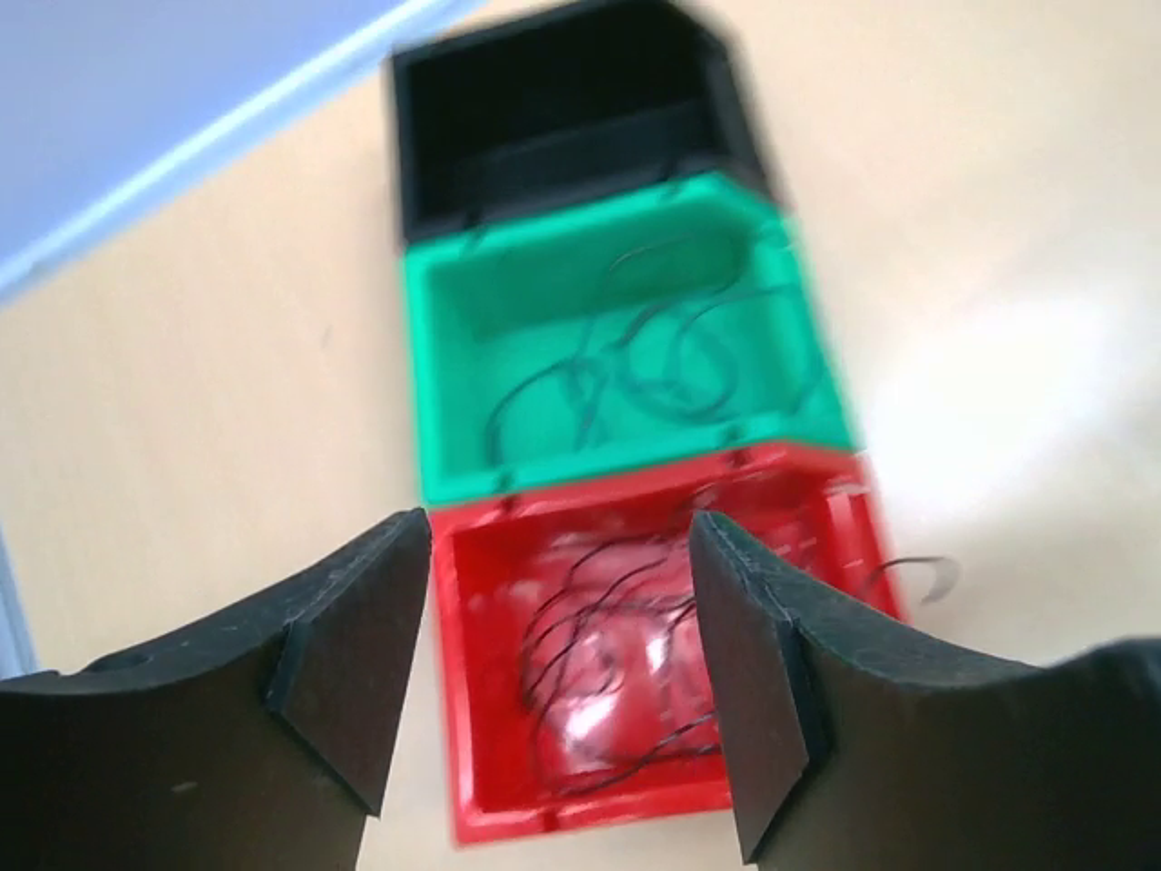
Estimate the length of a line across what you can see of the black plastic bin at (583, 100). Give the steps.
Actual size: about 17.0 cm
Edge pixels: (398, 133), (738, 91)
Size in pixels = sqrt((738 - 398)^2 + (133 - 91)^2) = 343 px
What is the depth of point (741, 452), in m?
0.263
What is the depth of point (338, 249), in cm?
42.5
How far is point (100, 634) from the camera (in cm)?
37.7
